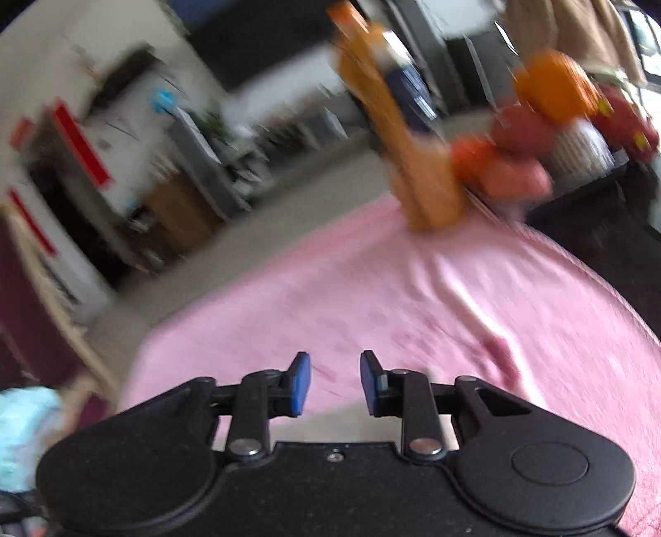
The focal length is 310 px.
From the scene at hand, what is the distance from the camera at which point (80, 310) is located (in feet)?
9.013

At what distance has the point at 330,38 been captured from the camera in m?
1.634

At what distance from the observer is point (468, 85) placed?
168.8 cm

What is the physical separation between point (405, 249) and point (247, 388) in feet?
1.092

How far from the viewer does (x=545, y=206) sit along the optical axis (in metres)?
0.284

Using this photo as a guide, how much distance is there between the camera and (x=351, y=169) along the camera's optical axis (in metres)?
1.937

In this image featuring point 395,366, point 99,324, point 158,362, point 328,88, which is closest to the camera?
point 395,366

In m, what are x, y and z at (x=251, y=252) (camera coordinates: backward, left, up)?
(-1.720, 0.492, 0.191)

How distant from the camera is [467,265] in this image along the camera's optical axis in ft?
1.030

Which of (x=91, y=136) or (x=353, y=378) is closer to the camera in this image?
(x=353, y=378)

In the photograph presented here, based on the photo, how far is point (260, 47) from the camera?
1.640 meters

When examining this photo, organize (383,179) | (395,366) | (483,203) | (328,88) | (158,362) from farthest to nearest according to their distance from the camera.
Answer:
(328,88), (383,179), (158,362), (483,203), (395,366)

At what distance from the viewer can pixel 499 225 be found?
1.047ft

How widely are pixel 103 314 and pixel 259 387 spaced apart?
12.515 ft

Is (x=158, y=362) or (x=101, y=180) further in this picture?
(x=101, y=180)

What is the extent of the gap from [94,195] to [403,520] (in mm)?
3402

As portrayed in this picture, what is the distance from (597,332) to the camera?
183 millimetres

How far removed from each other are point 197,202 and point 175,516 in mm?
2391

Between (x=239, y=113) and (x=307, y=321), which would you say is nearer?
(x=307, y=321)

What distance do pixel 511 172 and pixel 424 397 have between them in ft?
1.040

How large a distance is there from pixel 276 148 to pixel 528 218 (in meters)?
2.109

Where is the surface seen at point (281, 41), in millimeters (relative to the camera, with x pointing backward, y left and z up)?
(-1626, 385, 1709)

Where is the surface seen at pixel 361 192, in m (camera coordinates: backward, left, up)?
(-1.594, -0.129, 0.498)
